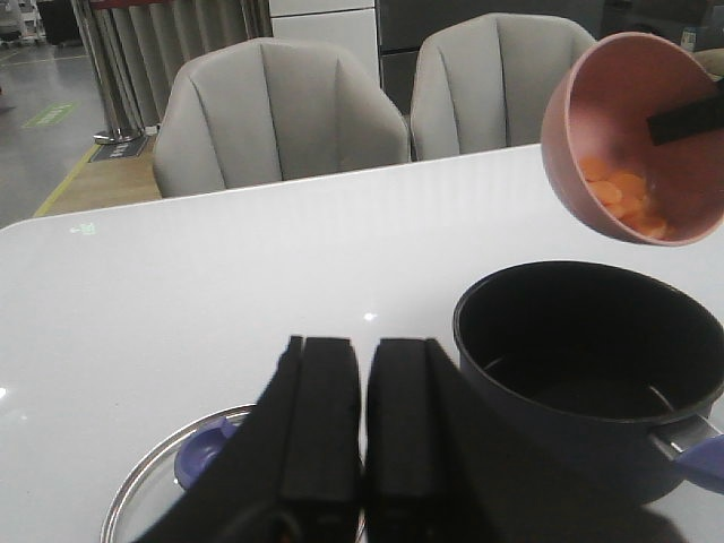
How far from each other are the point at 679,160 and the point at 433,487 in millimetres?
363

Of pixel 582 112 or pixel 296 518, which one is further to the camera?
pixel 582 112

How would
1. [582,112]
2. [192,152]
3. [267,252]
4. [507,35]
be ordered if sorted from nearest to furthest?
[582,112] < [267,252] < [192,152] < [507,35]

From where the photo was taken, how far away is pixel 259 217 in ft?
2.550

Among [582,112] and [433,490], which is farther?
[582,112]

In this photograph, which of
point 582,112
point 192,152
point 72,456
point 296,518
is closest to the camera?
point 296,518

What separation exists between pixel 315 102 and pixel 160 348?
0.720 m

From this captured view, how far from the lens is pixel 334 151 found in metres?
1.150

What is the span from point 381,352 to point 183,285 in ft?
1.866

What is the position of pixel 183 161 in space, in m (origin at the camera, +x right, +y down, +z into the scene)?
(-0.332, -0.158, 1.033)

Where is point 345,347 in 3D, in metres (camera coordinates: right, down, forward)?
(-0.003, 0.019, 0.104)

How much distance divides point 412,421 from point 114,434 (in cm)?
42.6

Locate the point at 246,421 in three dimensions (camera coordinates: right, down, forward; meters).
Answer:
(-0.017, 0.026, 0.081)

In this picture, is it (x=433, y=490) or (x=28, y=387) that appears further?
(x=28, y=387)

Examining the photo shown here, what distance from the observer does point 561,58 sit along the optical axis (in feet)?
3.851

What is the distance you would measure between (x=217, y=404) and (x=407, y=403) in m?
0.405

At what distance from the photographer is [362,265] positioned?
0.641 m

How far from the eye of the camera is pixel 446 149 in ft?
3.790

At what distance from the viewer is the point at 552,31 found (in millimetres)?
1179

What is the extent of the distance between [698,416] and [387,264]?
37.5cm

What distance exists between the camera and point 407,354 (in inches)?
4.11

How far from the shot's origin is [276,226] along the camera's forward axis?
2.455ft

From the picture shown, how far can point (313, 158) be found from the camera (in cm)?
116.2
